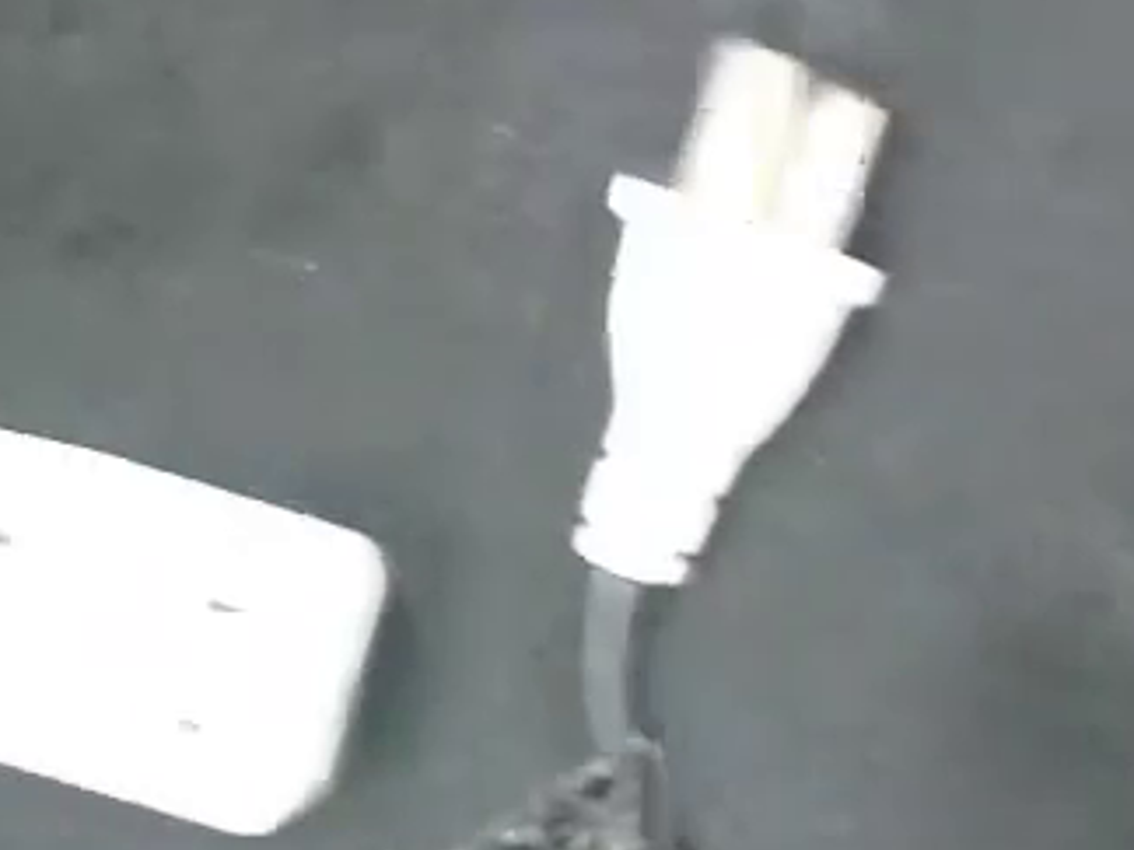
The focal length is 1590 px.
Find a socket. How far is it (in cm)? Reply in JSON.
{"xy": [75, 666], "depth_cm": 15.7}
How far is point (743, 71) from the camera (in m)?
0.161
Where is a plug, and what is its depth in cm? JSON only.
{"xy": [722, 334], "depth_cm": 16.2}
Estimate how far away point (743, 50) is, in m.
0.161
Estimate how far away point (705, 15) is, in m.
0.164
